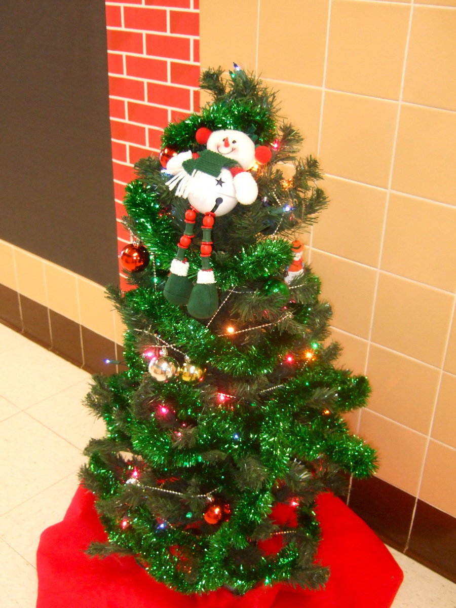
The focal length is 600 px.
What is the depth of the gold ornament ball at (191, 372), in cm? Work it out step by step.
Edge pixels: (178, 373), (203, 373)
True size ≈ 5.1 cm
Size in the image = 203 - 178 = 25 px
Depth = focal length * true size / size in the image = 600 * 5.1 / 25 = 122.4 cm
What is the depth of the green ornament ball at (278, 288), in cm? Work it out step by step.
Edge pixels: (262, 290), (289, 290)
True size ≈ 5.3 cm
Size in the image = 289 - 262 = 27 px
Depth = focal length * true size / size in the image = 600 * 5.3 / 27 = 117.8 cm
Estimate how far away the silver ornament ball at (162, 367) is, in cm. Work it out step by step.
Edge pixels: (148, 369), (177, 369)
True size ≈ 6.0 cm
Size in the image = 177 - 148 = 29 px
Depth = focal length * true size / size in the image = 600 * 6.0 / 29 = 124.1 cm
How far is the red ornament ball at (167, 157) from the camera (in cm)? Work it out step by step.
Edge pixels: (175, 149), (161, 166)
True size ≈ 4.4 cm
Size in the image = sqrt((175 - 161)^2 + (166 - 149)^2) = 22 px
Depth = focal length * true size / size in the image = 600 * 4.4 / 22 = 120.0 cm
